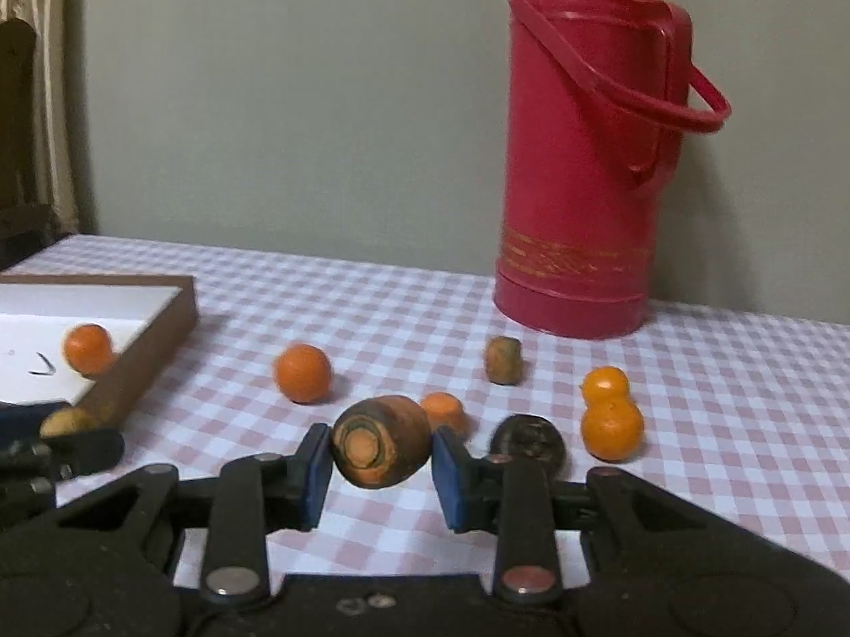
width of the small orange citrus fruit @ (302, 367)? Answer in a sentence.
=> It's about 3.9 cm across.
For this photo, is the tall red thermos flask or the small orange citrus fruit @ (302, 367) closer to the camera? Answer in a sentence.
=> The nearer one is the small orange citrus fruit.
